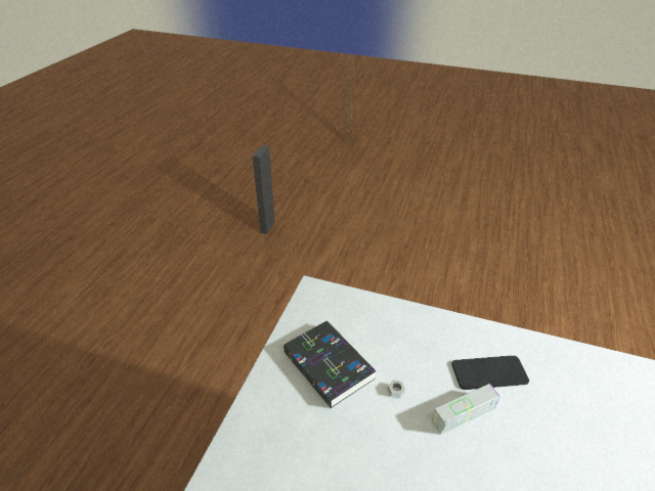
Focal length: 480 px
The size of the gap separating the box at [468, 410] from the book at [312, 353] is 6 inches.
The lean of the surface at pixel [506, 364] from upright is 90°.
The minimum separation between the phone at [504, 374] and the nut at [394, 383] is 5 inches.
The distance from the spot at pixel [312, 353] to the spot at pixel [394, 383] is 8 inches.
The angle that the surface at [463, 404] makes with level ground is 0°.
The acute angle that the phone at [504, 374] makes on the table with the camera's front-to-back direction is 84°.
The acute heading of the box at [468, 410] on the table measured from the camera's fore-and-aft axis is 65°.
